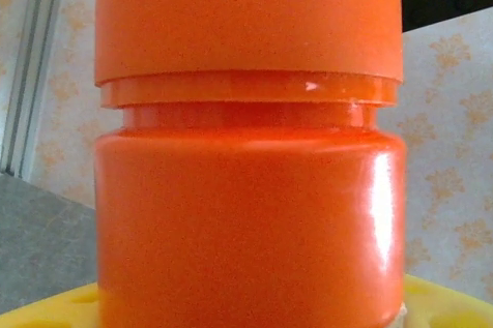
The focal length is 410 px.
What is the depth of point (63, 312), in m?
0.07
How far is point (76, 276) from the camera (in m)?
0.49
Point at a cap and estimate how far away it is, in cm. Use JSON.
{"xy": [231, 5], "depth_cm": 4.8}
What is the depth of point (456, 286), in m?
0.64
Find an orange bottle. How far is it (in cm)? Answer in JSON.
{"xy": [250, 177], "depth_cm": 4.7}
